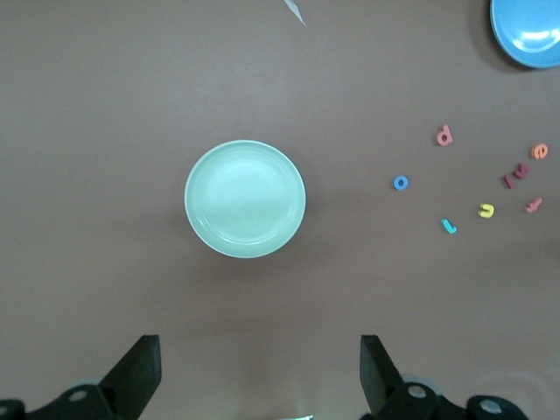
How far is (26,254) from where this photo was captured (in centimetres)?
56.9

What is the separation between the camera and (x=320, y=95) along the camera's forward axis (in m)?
0.558

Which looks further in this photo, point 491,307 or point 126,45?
point 491,307

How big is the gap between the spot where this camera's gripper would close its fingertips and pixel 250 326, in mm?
497

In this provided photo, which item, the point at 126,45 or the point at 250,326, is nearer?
the point at 126,45

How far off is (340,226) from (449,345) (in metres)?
0.349

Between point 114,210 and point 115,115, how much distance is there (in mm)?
154

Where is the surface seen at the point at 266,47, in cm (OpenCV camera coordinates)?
(-2.6, -26.3, 53.4)

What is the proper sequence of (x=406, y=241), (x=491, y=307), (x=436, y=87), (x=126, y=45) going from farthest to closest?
1. (x=491, y=307)
2. (x=406, y=241)
3. (x=436, y=87)
4. (x=126, y=45)

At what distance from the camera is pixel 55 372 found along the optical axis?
0.620 m

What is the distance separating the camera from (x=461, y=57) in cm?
56.5

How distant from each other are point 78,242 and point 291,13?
515 mm

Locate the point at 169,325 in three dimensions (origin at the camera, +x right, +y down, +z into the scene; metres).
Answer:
(-0.208, 0.204, 0.620)

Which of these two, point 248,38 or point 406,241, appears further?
point 406,241

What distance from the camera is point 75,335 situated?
0.608 metres

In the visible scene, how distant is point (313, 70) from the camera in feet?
1.799

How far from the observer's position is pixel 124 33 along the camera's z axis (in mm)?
512

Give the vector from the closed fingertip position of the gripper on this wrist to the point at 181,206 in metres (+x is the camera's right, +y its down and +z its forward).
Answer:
(-0.162, -0.075, 0.412)

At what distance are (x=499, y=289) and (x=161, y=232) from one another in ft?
2.150

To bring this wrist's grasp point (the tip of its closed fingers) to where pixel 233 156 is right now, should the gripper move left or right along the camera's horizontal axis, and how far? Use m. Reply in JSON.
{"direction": "left", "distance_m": 0.071}

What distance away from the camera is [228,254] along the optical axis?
0.575 metres

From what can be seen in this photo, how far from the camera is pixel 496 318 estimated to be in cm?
68.3

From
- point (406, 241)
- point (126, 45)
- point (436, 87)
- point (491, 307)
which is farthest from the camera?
point (491, 307)

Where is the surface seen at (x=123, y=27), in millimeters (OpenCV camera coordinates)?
(-241, -283, 510)

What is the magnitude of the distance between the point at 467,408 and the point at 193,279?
0.552 meters

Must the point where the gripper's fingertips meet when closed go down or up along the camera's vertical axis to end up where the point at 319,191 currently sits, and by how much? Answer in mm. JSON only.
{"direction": "up", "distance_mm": 102}

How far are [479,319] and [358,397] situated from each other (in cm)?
29.2
